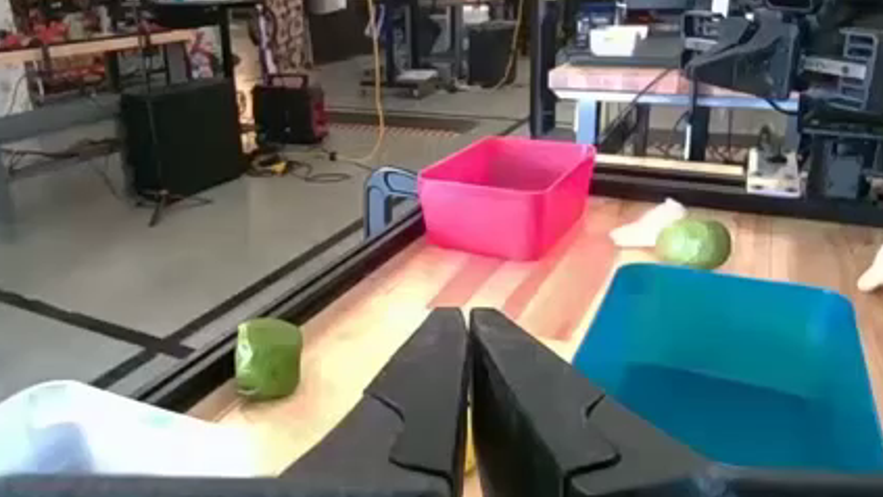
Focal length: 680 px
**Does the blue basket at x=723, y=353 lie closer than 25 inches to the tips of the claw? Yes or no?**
yes

